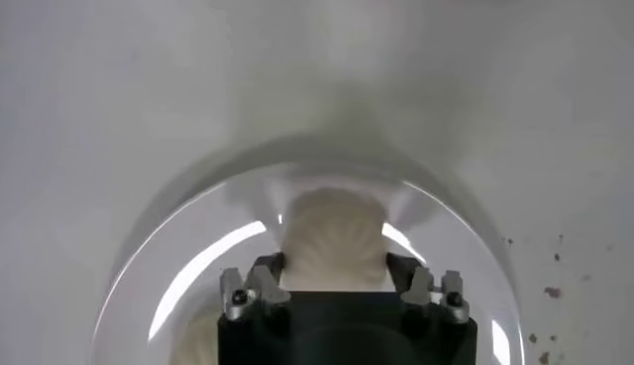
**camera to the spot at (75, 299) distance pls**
24.0 centimetres.

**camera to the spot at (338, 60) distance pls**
25.1 centimetres.

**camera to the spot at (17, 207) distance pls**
23.5 centimetres.

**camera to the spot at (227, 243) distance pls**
23.6 centimetres.

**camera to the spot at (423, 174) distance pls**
26.0 centimetres.

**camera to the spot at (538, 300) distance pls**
27.3 centimetres.

